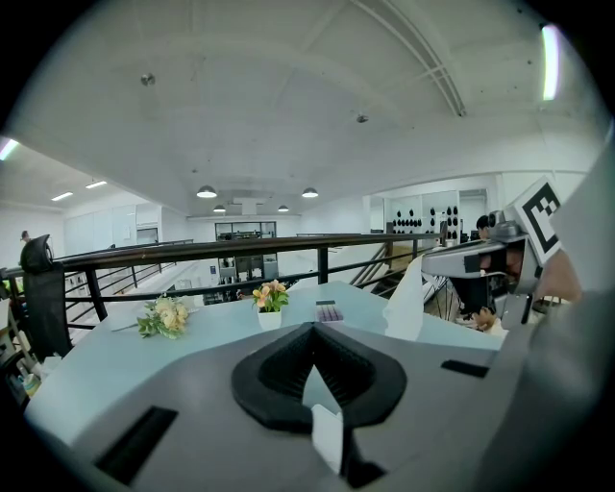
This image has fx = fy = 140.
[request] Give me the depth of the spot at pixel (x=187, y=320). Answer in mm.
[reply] 392
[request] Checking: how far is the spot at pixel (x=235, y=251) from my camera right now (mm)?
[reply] 652
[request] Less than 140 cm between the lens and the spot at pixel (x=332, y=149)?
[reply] No
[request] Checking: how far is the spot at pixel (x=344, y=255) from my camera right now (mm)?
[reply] 2728
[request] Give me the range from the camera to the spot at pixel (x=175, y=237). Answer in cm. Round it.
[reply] 406
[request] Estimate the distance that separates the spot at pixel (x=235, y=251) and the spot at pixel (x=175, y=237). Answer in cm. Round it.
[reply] 558
